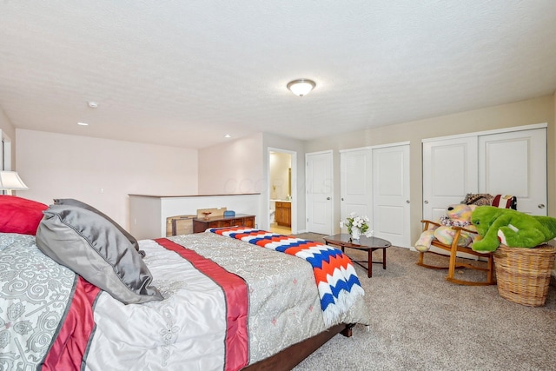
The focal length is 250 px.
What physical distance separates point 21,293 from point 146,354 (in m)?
0.51

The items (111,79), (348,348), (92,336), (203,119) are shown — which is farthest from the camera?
(203,119)

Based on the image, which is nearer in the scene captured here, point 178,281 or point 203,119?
point 178,281

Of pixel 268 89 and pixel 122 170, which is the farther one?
pixel 122 170

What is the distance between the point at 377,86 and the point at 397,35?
3.38 ft

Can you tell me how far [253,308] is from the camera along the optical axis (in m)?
1.33

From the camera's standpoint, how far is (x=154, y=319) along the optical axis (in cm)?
107

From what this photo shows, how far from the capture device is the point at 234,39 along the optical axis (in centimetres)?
209

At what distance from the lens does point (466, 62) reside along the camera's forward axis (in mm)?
2467

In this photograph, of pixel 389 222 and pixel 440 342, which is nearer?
pixel 440 342

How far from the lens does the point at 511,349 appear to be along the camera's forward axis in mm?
1781

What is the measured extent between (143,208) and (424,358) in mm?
4978

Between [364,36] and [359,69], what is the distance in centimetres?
56

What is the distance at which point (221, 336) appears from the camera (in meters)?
1.20

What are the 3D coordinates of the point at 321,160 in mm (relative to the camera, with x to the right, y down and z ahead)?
(1037, -607, 6043)

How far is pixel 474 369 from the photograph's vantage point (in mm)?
1591

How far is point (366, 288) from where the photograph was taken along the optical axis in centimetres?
283

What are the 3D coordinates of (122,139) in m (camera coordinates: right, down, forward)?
(-3.78, -1.12, 6.11)

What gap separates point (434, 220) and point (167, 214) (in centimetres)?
460

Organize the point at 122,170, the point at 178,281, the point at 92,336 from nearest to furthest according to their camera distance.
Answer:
the point at 92,336
the point at 178,281
the point at 122,170

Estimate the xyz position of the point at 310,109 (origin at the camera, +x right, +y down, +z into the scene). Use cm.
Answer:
(51, -119, 390)

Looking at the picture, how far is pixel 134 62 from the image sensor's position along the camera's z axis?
8.03 feet

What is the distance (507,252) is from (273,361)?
8.77ft
